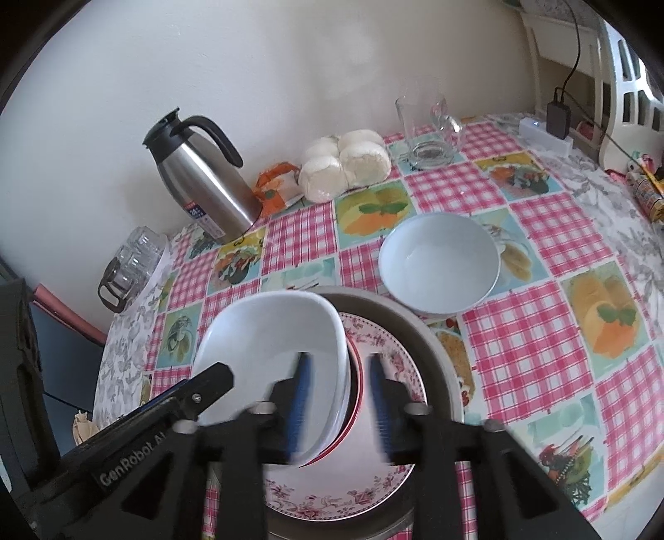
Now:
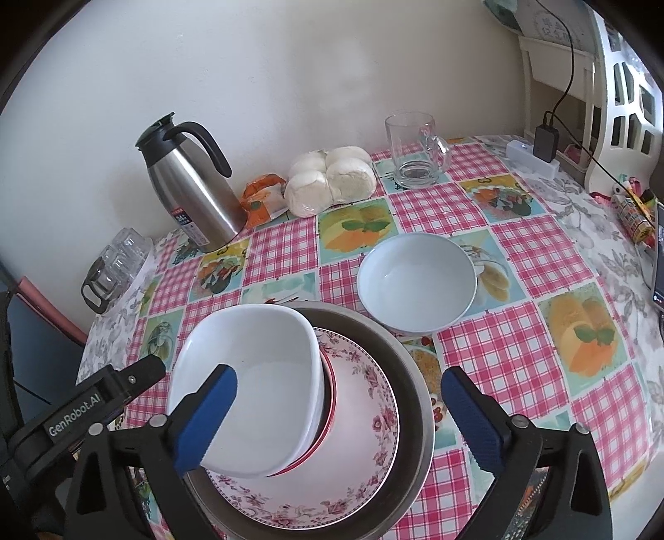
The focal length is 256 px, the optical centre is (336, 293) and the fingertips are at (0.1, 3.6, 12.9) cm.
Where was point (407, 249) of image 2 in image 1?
[427, 229]
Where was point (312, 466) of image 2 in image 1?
[340, 455]
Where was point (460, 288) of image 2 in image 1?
[483, 267]
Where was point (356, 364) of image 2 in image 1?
[381, 348]
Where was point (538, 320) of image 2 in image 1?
[560, 299]
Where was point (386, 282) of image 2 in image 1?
[408, 264]
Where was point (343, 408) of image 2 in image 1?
[369, 395]
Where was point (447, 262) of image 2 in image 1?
[468, 241]
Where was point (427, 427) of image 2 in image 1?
[455, 411]
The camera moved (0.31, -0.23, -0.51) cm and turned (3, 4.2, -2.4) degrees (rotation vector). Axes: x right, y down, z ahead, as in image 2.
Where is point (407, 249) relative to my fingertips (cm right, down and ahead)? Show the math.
In image 1: (427, 229)
Lens distortion: small
With the camera's turn undone = (427, 229) rotated by (-3, -4.2, 2.4) degrees = (408, 248)
Parallax in x = 408 - 407 = 1 px, too small to triangulate
Depth ~ 26.4 cm
Right of the camera ~ 7.6 cm
Down from the camera ~ -4.7 cm
From the fingertips = (right, down, depth) - fingertips = (7.6, -4.7, 26.4) - (0.1, 3.6, 12.9) = (7.5, -8.3, 13.5) cm
Between the fingers? no
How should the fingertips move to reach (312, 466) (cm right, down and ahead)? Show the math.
In image 1: (340, 455)
Lens distortion: too large to triangulate
Depth ~ 17.9 cm
Right of the camera ~ -2.1 cm
Down from the camera ~ 14.6 cm
From the fingertips = (right, down, depth) - fingertips = (-2.1, 14.6, 17.9) - (0.1, 3.6, 12.9) = (-2.2, 11.0, 5.0) cm
Between the fingers? no
